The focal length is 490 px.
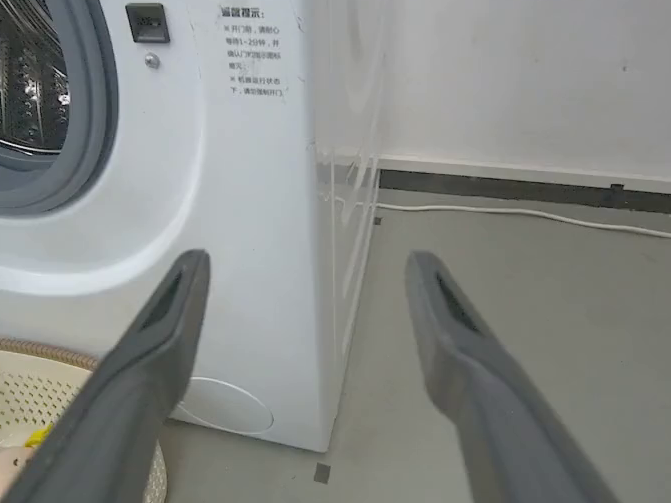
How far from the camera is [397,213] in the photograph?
89.6 centimetres

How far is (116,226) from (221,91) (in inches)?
7.15

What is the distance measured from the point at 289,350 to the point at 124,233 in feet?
0.55

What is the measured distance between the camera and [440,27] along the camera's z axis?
2.375 feet

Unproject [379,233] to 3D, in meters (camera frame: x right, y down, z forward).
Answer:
(0.074, -0.032, 0.861)

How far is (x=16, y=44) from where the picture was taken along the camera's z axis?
0.48m

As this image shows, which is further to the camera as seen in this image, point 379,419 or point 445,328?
point 379,419

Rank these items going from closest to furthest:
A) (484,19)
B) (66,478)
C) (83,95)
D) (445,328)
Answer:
(66,478)
(445,328)
(83,95)
(484,19)

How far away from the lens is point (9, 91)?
0.49m

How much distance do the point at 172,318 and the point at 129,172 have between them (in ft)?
0.96

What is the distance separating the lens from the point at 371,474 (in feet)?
1.85

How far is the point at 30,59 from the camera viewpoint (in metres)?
0.49

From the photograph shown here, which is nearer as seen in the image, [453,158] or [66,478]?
[66,478]

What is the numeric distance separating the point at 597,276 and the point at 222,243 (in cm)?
63.3

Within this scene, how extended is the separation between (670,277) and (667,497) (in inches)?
13.49

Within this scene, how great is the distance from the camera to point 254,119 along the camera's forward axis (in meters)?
0.27

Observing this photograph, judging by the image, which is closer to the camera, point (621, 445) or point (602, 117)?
point (621, 445)

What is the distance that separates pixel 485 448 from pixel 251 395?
44.2 cm

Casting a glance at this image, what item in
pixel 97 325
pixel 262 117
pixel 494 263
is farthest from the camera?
pixel 494 263

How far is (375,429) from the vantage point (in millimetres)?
602

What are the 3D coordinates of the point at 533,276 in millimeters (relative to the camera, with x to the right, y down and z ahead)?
(298, 37, 773)

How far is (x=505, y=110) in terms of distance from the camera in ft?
2.60

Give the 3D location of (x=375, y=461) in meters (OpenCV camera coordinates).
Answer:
(0.044, 0.239, 0.573)
